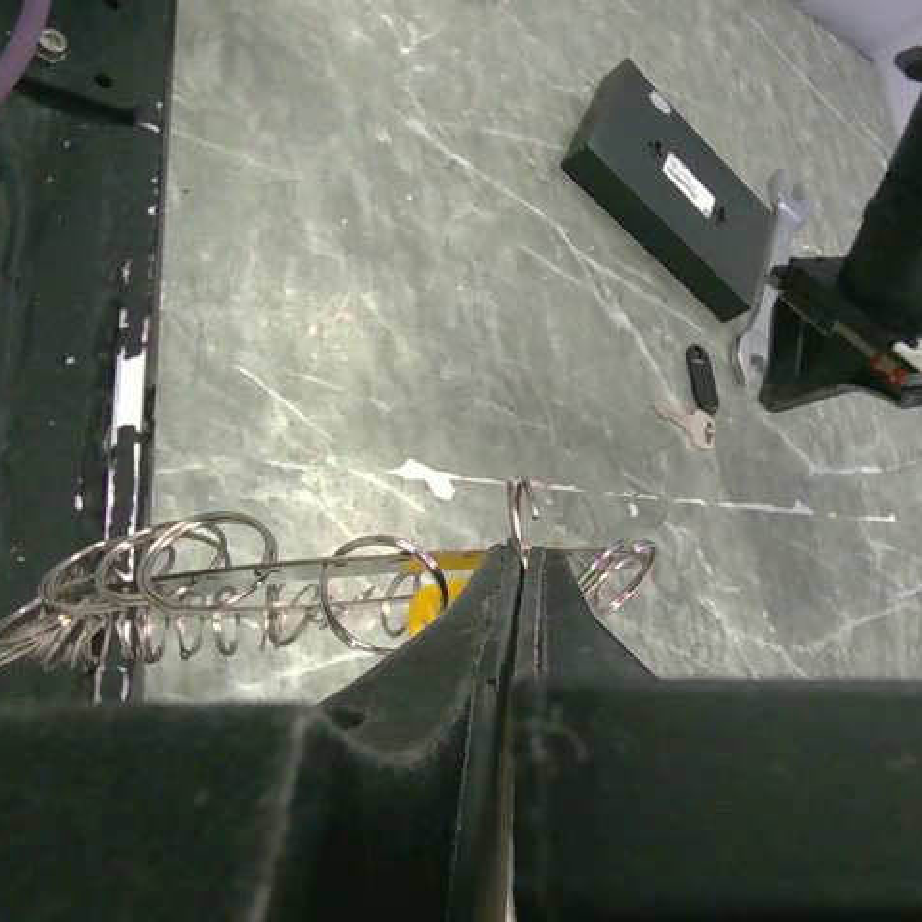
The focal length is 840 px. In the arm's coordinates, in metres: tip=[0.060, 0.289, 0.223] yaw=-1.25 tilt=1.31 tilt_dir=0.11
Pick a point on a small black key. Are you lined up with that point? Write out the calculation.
Small black key: pixel (702, 383)
Going straight down, the gripper lands at: (201, 673)
Gap right in the image ≈ 0.283 m
Gap up in the image ≈ 0.204 m
Image right, in the arm's axes = (cos(yaw), sin(yaw)) = (cos(-1.25), sin(-1.25)) = (0.315, -0.949)
Image up, in the arm's axes = (-sin(yaw), cos(yaw)) = (0.949, 0.315)
Move = gap right * image right + gap up * image up = 0.283 * (0.315, -0.949) + 0.204 * (0.949, 0.315) = (0.283, -0.204) m
Target = tip + move = (0.060, 0.289) + (0.283, -0.204) = (0.343, 0.085) m
Distance to move = sqrt(0.283^2 + (-0.204)^2) = 0.349 m
Lined up (within 0.02 m)? 0.349 >= 0.02, so no
